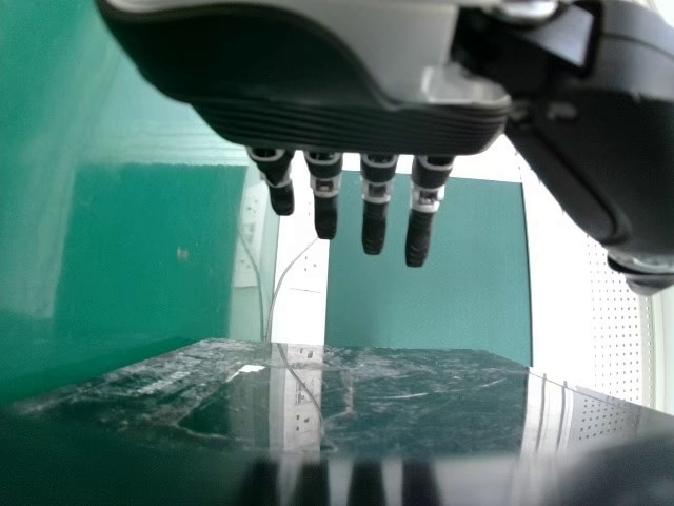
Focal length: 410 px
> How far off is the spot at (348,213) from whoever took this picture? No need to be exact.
It's 31 inches away.
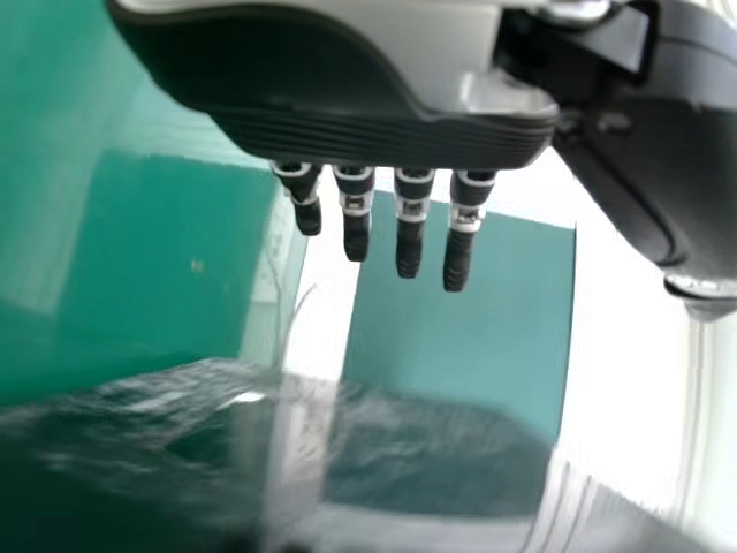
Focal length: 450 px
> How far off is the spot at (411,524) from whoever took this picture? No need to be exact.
It's 5 inches away.
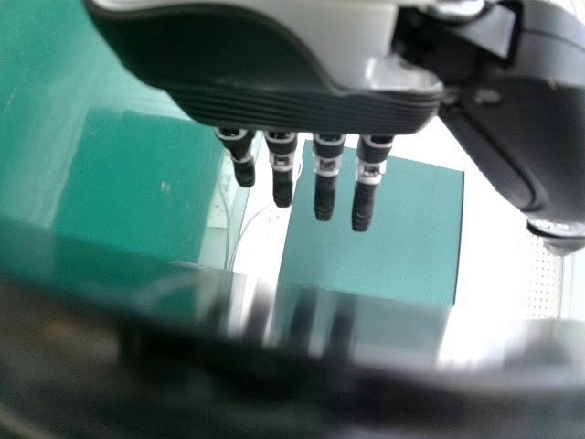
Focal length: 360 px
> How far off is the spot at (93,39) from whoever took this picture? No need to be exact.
It's 8 inches away.
